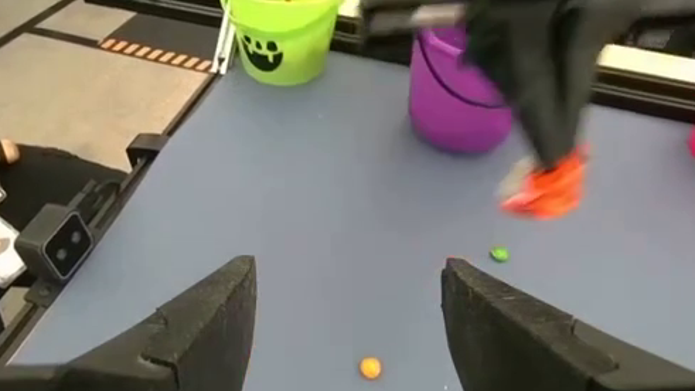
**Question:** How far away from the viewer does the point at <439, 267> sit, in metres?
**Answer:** 0.412 metres

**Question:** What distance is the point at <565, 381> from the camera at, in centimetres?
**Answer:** 6.6 centimetres

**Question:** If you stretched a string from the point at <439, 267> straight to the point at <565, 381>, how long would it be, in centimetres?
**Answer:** 35.1 centimetres

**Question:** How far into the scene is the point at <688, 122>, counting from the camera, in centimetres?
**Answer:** 61.4 centimetres

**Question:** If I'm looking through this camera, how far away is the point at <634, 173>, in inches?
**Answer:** 21.0 inches

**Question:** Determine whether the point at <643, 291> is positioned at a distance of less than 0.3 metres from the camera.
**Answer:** nope

